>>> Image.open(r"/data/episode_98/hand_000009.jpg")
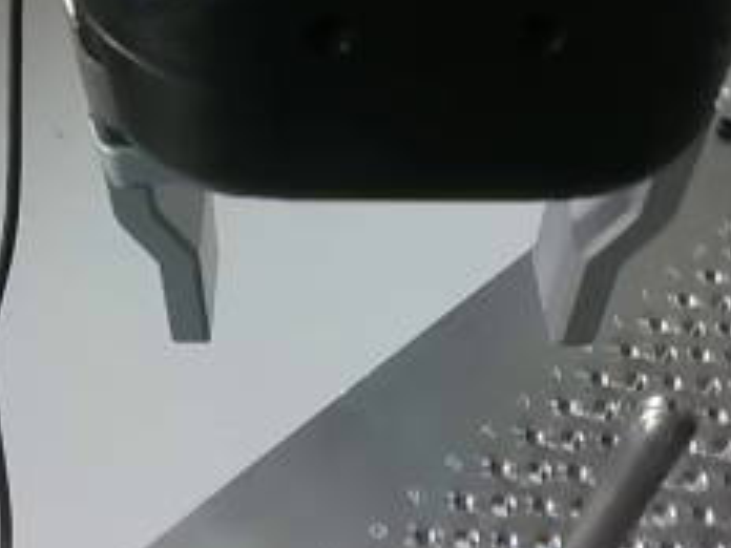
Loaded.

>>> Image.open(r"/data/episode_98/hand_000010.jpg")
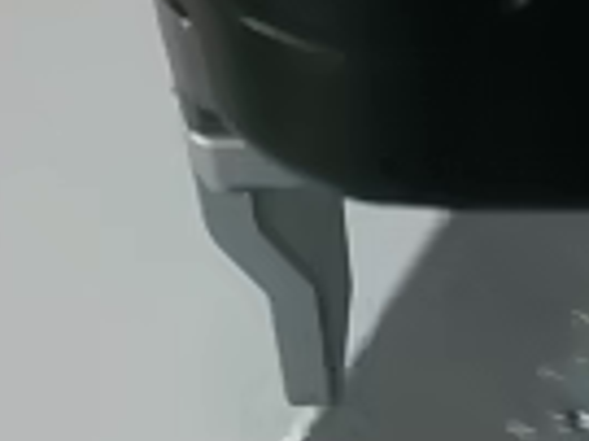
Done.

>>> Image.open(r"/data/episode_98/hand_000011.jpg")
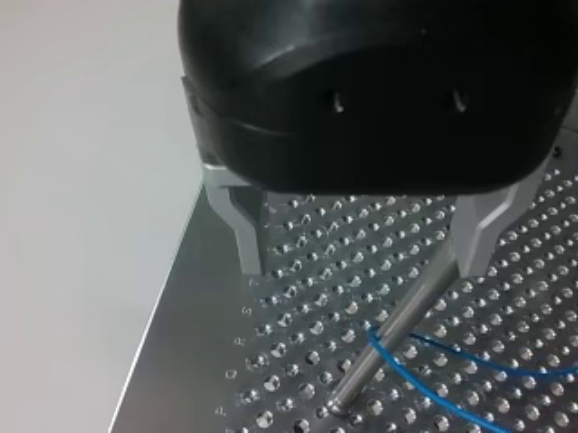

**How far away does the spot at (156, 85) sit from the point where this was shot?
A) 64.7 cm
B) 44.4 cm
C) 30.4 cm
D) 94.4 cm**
B) 44.4 cm

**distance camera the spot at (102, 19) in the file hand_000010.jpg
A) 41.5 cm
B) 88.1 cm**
A) 41.5 cm

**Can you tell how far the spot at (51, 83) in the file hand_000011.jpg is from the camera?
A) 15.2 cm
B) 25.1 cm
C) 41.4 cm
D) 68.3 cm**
C) 41.4 cm

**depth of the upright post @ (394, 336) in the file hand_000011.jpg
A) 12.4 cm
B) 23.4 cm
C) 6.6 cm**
B) 23.4 cm

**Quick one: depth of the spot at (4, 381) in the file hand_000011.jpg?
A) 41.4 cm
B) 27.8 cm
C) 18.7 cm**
B) 27.8 cm

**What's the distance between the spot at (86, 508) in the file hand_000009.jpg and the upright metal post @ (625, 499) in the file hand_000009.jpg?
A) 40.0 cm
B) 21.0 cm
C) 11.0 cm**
B) 21.0 cm

